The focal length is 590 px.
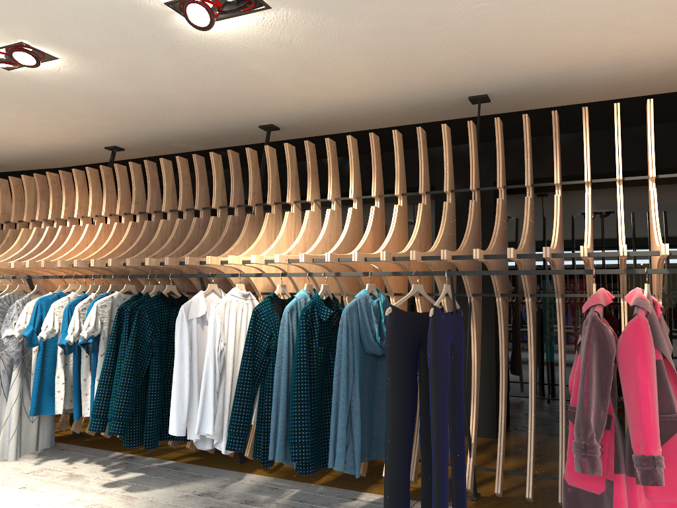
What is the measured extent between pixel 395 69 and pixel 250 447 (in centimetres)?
291

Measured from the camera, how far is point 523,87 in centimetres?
413

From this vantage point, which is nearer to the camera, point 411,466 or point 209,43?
point 209,43

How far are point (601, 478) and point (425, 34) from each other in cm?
250

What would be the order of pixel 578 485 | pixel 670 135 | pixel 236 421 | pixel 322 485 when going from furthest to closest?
pixel 670 135 → pixel 322 485 → pixel 236 421 → pixel 578 485

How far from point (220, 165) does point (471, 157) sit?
2.18 m

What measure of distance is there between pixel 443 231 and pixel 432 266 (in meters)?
0.37

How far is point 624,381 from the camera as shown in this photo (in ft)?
8.92

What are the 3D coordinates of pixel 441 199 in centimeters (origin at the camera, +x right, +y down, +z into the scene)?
(107, -46, 608)

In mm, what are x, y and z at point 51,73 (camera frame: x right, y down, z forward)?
(-1964, -1166, 4017)

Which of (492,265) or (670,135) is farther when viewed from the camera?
(670,135)

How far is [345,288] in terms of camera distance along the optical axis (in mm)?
4249

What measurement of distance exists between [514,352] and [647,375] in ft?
11.2

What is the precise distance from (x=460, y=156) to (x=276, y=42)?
3048 millimetres

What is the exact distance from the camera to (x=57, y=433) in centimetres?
554

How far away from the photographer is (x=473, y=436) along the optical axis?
3.79 m

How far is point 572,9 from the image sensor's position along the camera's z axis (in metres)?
3.05

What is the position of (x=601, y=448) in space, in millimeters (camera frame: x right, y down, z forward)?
(1269, 985, 2830)

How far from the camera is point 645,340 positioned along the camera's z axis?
8.82ft

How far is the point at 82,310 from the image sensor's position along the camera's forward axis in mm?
4366

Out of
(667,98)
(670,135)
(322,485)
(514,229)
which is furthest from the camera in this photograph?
(514,229)

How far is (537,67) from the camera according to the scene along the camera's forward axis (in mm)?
3786

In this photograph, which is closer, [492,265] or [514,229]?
[492,265]
